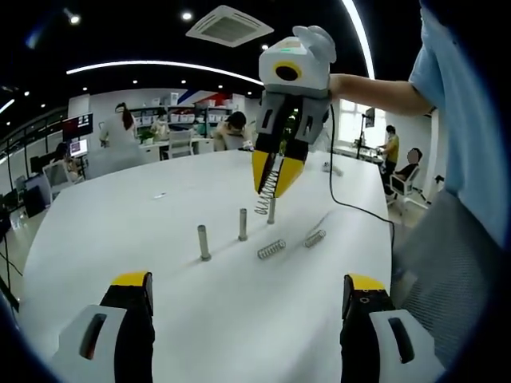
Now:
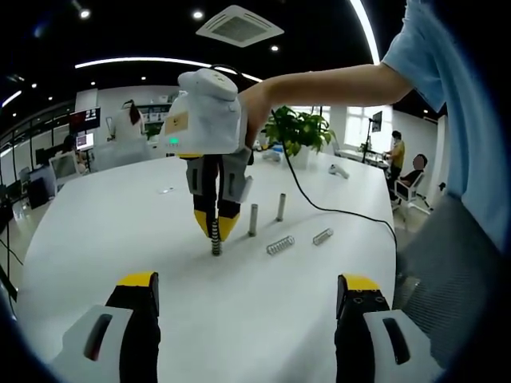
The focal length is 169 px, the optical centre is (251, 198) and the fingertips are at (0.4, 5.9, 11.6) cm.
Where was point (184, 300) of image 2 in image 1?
[178, 303]
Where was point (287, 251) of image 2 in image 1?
[278, 254]
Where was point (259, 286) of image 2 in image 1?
[250, 290]
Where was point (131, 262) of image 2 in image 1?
[127, 267]
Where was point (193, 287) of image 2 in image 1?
[186, 291]
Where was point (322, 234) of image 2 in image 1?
[314, 236]
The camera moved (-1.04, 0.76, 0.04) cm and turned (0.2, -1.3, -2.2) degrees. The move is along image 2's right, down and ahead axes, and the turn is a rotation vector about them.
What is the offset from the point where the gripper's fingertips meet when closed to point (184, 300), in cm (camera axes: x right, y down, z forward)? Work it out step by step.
In image 1: (178, 303)
Lens distortion: too large to triangulate
Depth by eye: about 15.8 cm
Right of the camera: about -7.8 cm
Down from the camera: about 11.8 cm
From the fingertips = (right, down, depth) - fingertips = (-7.8, 11.8, 15.8) - (0.4, 5.9, 11.6) = (-8.2, 5.9, 4.2) cm
Between the fingers? no
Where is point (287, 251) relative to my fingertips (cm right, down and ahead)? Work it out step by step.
In image 1: (278, 254)
Lens distortion: small
Corrected for the turn = (278, 254) rotated by (-0.2, 1.3, 2.2) degrees = (280, 256)
Parallax in x = 280 - 287 = -7 px, too small to triangulate
Depth by eye: about 25.8 cm
Right of the camera: about 5.8 cm
Down from the camera: about 8.5 cm
From the fingertips = (right, down, depth) - fingertips = (5.8, 8.5, 25.8) - (0.4, 5.9, 11.6) = (5.4, 2.6, 14.2) cm
Between the fingers? no
